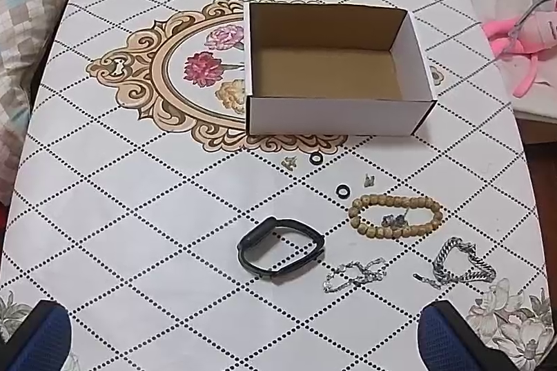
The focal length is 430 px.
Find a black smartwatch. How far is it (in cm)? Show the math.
Location: (266, 227)
Edges: (241, 263), (313, 229)
Size in pixels = sqrt((313 - 241)^2 + (263 - 229)^2) = 80 px
Physical size: about 7.3 cm
Depth = focal length * physical size / size in pixels = 430 * 7.3 / 80 = 39.2 cm
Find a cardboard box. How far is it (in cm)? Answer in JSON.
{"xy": [324, 67], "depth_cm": 45.8}
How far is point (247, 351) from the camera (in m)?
0.351
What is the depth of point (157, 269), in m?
0.379
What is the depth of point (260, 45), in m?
0.466
